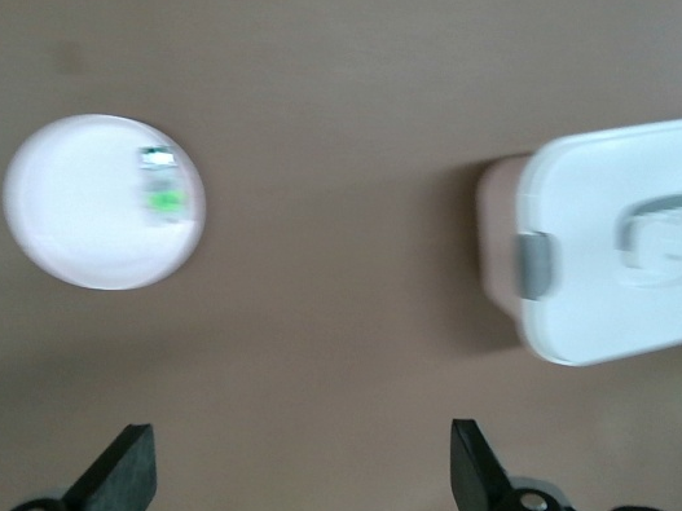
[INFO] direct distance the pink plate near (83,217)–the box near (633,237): 57.4 cm
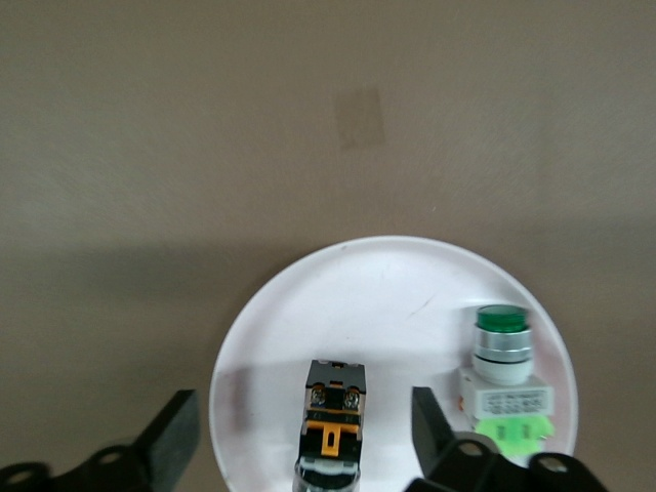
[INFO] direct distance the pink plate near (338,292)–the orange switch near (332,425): 6.5 cm
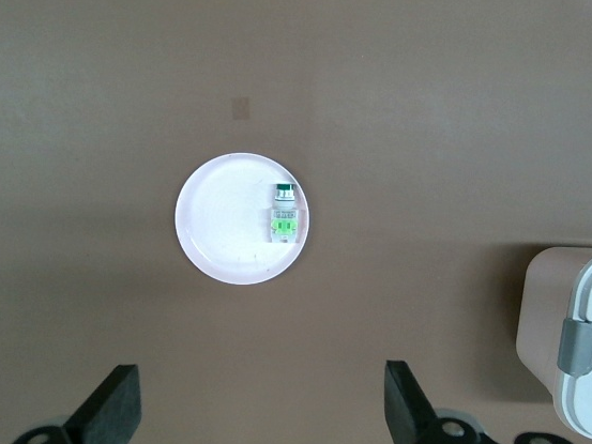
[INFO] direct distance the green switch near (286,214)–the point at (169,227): 16.8 cm
